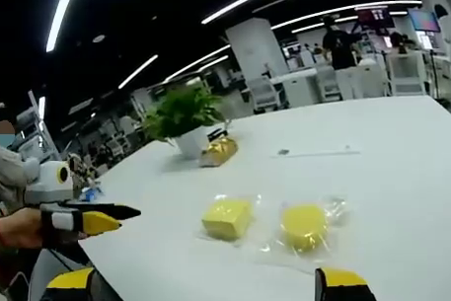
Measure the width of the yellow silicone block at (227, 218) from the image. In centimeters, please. 9.9 centimeters
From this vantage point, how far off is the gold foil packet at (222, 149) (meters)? 0.766 meters
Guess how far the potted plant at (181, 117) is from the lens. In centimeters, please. 86.9 centimeters
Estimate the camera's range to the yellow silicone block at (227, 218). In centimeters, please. 39.6 centimeters
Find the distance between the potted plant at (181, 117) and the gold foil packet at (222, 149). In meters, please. 0.251 meters
